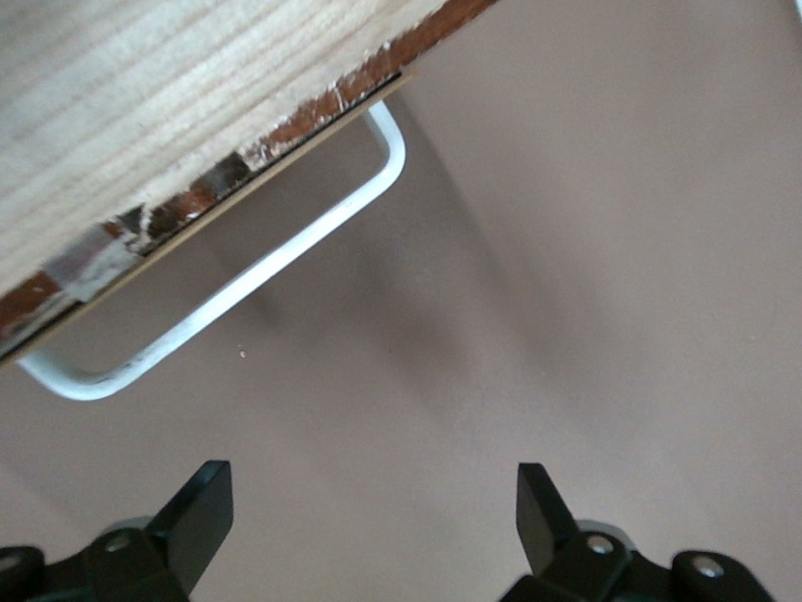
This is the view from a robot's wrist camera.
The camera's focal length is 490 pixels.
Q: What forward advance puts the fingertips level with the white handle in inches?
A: Around 1.2 inches.
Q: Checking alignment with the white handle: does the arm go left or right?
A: Left.
